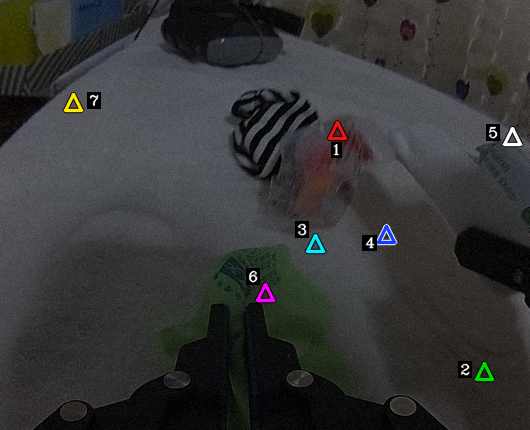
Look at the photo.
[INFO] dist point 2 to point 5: 53.2 centimeters
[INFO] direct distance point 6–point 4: 10.8 centimeters
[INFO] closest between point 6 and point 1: Point 6
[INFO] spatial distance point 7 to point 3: 23.2 centimeters
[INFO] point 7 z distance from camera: 24.3 centimeters
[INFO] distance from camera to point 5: 48.5 centimeters
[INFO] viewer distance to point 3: 18.8 centimeters
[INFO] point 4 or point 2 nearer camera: Point 2
